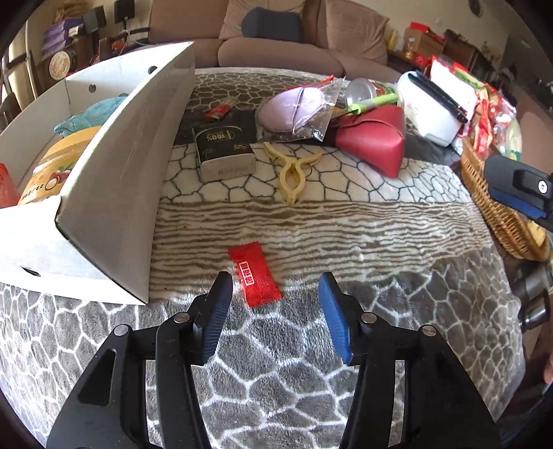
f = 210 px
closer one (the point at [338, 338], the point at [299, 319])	the point at [338, 338]
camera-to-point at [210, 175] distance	18.9 cm
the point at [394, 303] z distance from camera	14.7 cm
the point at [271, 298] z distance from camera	13.9 cm
